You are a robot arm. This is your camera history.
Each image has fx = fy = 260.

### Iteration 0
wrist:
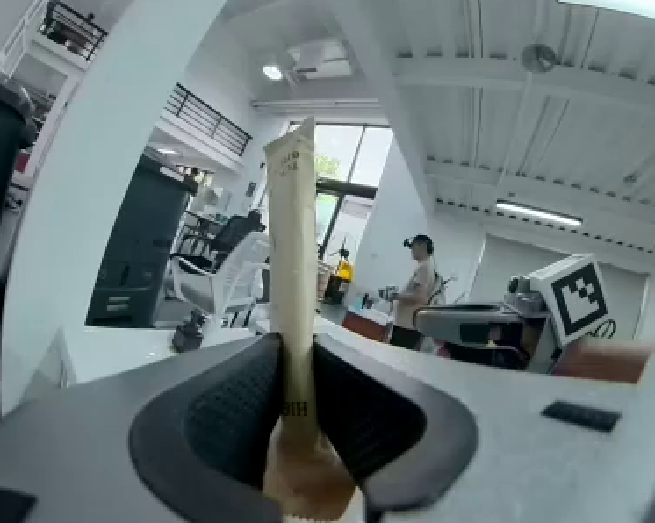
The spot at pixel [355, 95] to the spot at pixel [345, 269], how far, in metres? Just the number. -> 3.99
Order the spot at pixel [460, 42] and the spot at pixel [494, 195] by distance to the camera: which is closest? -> spot at pixel [460, 42]

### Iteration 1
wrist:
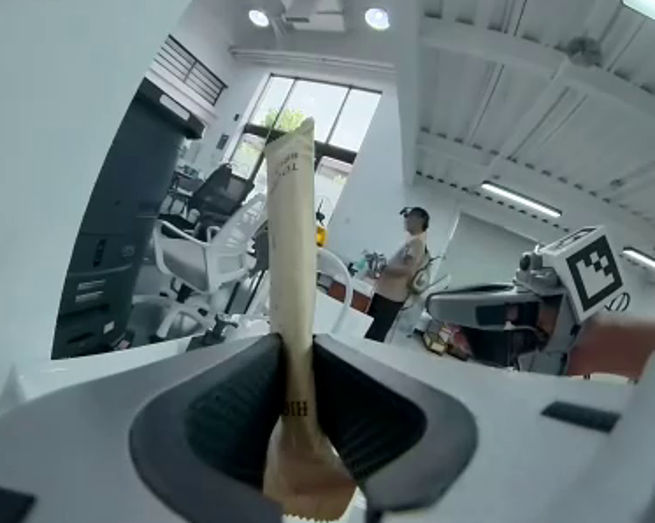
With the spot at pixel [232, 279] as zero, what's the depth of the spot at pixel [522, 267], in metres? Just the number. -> -1.04
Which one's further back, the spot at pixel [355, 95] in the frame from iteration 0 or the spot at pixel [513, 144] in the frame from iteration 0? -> spot at pixel [355, 95] in the frame from iteration 0
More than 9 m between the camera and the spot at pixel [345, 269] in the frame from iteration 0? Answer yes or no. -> No
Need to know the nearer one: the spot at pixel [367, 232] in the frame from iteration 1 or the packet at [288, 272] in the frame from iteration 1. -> packet at [288, 272] in the frame from iteration 1
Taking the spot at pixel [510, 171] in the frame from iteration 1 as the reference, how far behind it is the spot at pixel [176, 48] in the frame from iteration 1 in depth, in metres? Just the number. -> 0.92
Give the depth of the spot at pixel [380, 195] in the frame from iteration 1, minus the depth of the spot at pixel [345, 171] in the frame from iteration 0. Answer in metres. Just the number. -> -0.96
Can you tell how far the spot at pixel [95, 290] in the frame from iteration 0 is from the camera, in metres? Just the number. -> 0.78
